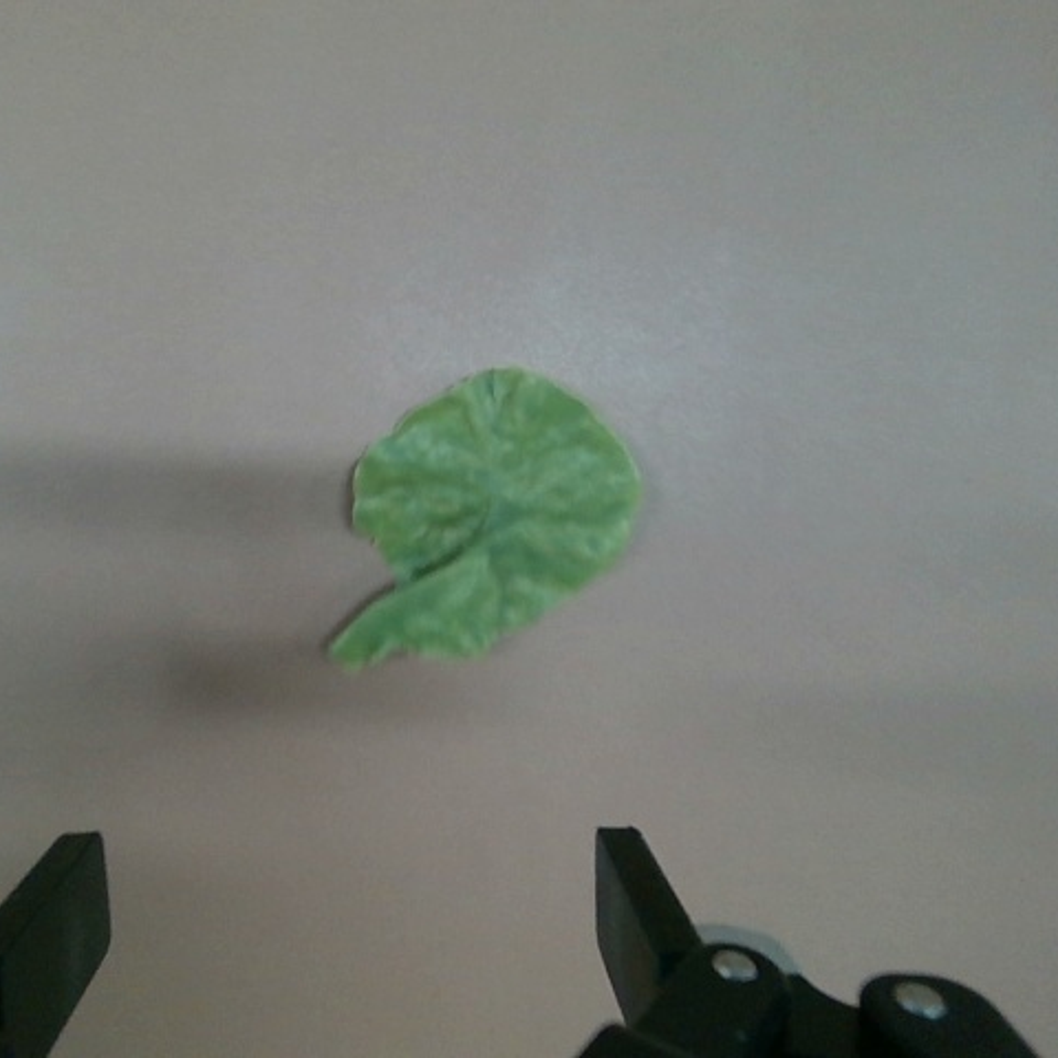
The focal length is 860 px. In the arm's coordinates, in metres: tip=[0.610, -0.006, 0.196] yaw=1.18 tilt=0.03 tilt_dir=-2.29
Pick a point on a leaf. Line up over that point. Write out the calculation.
Leaf: pixel (499, 497)
Where the gripper would land: (390, 624)
Error right in the image ≈ 0.046 m
Error up in the image ≈ 0.053 m
Image right, in the arm's axes = (cos(yaw), sin(yaw)) = (cos(1.18), sin(1.18)) = (0.381, 0.925)
Image up, in the arm's axes = (-sin(yaw), cos(yaw)) = (-0.925, 0.381)
Move = error right × image right + error up × image up = 0.046 × (0.381, 0.925) + 0.053 × (-0.925, 0.381) = (-0.031, 0.063) m
Target = tip + move = (0.610, -0.006) + (-0.031, 0.063) = (0.579, 0.057) m
Distance to move = √((-0.031)² + 0.063²) = 0.070 m
Lined up before the move (within 0.02 m)? 0.070 ≥ 0.02, so no
